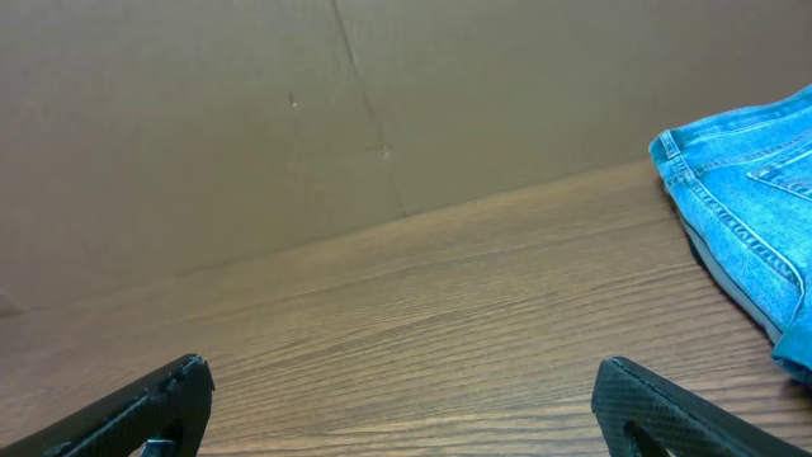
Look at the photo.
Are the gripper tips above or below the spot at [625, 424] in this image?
Above.

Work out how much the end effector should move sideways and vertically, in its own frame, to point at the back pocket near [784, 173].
Right: 34 centimeters, down: 4 centimeters.

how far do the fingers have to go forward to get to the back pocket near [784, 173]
28 centimeters.

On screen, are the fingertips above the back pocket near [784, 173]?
No.

